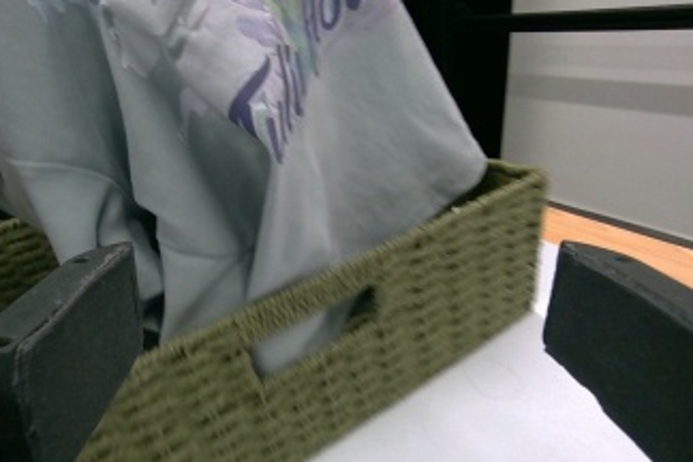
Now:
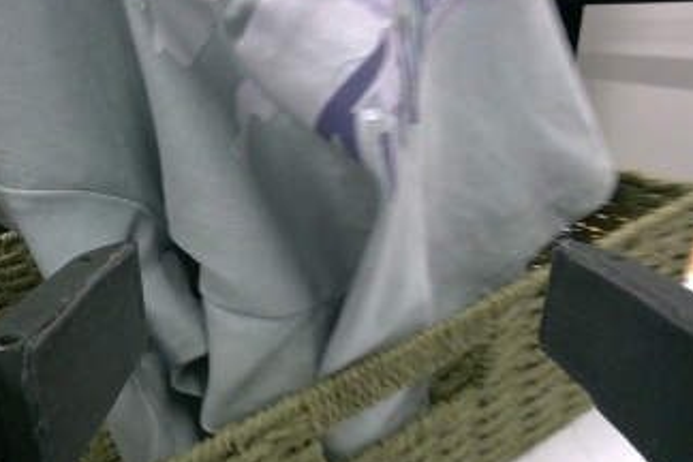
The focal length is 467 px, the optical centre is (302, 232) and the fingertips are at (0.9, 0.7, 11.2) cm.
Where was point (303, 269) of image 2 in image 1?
[231, 222]
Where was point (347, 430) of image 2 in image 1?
[271, 348]
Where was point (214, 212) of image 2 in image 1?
[165, 178]
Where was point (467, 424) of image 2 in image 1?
[369, 353]
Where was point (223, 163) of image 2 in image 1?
[171, 143]
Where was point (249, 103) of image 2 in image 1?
[189, 103]
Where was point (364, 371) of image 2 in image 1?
[279, 298]
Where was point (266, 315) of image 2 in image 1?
[204, 254]
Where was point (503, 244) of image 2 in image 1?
[396, 215]
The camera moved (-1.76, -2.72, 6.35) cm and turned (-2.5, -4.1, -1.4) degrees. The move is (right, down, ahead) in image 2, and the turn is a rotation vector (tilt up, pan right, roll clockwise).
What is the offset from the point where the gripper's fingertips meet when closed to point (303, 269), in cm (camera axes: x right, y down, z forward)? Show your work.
Same point in image 1: (231, 222)
Lens distortion: small
With the camera's turn undone = (231, 222) rotated by (2.5, 4.1, 1.4) degrees = (265, 200)
Parallax in y = 200 - 269 = -69 px
Pixels from centre = 200 - 232 = -32 px
Depth = (focal length × move down - pixels from centre × move ahead) / parallax = (467 × (-2.72) - (-32) × 6.35) / (-69) = (-1270.24 - (-203.2)) / (-69) = -1067.04 / (-69) = 15.5 cm
Right of the camera = (x - centre x) × depth / focal length = (303 - 302) × 15.5 / 467 = 0.0 cm
Down from the camera = (y - centre y) × depth / focal length = (269 - 232) × 15.5 / 467 = 1.2 cm
From the fingertips = (right, down, depth) - fingertips = (0.0, 1.2, 15.5) - (0.9, 0.7, 11.2) = (-0.9, 0.5, 4.3) cm
Is that point where the fingertips would close? no
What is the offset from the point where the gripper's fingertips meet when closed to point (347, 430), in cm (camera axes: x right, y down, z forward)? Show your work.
Same point in image 1: (271, 348)
Lens distortion: small
With the camera's turn undone = (271, 348) rotated by (2.5, 4.1, 1.4) degrees = (302, 326)
Parallax in y = 326 - 430 = -104 px
Pixels from centre = 326 - 232 = 94 px
Depth = (focal length × move down - pixels from centre × move ahead) / parallax = (467 × (-2.72) - 94 × 6.35) / (-104) = (-1270.24 - 596.9) / (-104) = -1867.14 / (-104) = 18.0 cm
Right of the camera = (x - centre x) × depth / focal length = (347 - 302) × 18.0 / 467 = 1.7 cm
Down from the camera = (y - centre y) × depth / focal length = (430 - 232) × 18.0 / 467 = 7.6 cm
From the fingertips = (right, down, depth) - fingertips = (1.7, 7.6, 18.0) - (0.9, 0.7, 11.2) = (0.8, 6.9, 6.8) cm
Is that point where the fingertips would close? no
